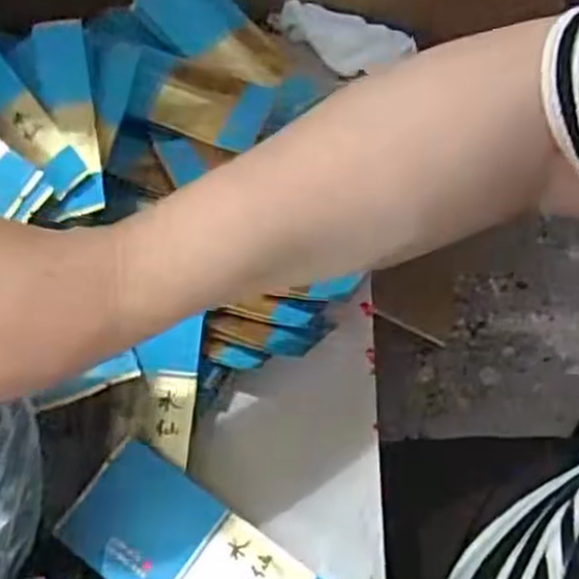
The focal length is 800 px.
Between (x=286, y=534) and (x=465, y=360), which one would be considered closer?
(x=286, y=534)

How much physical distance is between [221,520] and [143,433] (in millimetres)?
59

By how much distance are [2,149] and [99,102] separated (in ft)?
0.21

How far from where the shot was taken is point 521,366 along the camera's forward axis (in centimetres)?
113.6

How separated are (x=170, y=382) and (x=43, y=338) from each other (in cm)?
14.2

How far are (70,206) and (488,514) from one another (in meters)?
0.30

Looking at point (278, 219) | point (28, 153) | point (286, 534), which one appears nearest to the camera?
point (278, 219)

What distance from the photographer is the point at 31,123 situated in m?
0.42

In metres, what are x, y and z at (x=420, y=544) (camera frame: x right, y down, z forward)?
(0.076, 0.148, 0.467)

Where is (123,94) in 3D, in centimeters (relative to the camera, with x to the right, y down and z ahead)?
(-9.5, -11.2, 45.6)

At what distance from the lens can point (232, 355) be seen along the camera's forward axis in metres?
0.40

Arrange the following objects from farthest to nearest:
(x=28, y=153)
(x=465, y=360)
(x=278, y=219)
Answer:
(x=465, y=360)
(x=28, y=153)
(x=278, y=219)

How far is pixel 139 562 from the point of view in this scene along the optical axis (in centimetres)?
35.8

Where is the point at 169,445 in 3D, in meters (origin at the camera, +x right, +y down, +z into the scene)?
(-0.058, 0.075, 0.388)

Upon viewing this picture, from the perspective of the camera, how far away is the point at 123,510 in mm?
368

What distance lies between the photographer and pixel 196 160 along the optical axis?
0.48 metres

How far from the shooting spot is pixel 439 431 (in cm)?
104.2

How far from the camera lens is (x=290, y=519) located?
0.38m

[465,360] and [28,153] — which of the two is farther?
[465,360]

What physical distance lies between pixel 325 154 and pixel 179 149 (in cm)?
20.2

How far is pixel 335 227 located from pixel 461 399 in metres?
0.85

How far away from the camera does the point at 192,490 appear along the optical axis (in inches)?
14.76
